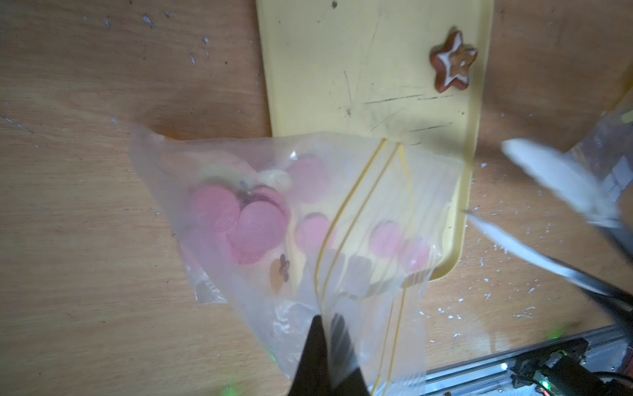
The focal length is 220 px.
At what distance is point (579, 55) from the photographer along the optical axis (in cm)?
27.8

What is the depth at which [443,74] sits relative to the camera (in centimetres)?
22.6

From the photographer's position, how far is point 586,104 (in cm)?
30.4

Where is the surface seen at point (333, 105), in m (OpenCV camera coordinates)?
(0.009, -0.083, 0.209)

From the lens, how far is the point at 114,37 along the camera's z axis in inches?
6.06

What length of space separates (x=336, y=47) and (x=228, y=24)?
0.289 ft

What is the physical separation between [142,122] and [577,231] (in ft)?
2.040

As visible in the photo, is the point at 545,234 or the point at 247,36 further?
the point at 545,234

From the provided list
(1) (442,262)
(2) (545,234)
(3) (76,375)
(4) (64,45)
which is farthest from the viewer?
(2) (545,234)

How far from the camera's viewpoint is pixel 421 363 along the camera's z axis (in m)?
0.353

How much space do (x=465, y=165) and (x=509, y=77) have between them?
0.104 metres

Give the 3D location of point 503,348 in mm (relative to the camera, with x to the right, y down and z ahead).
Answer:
(334, 260, 413)

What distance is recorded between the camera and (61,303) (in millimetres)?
188

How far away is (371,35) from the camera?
0.202 meters

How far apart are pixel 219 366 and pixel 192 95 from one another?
0.264 meters

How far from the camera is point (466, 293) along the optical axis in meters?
0.340

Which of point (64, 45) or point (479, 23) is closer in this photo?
point (64, 45)

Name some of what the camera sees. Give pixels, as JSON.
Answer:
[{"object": "clear resealable bag", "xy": [240, 192]}]
